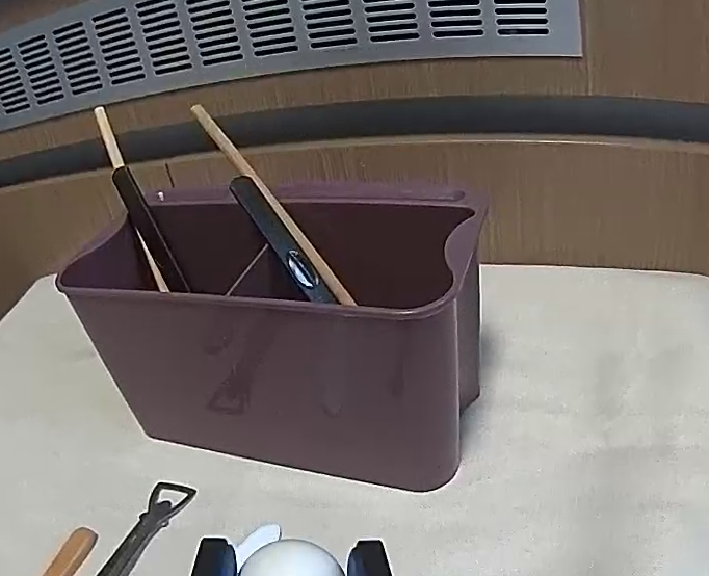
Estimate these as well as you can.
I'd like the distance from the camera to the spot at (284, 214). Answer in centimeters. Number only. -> 29.5
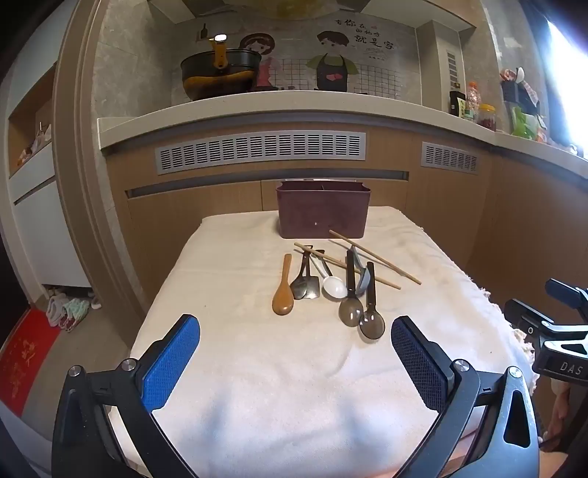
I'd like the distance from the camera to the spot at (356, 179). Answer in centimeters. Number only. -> 60.8
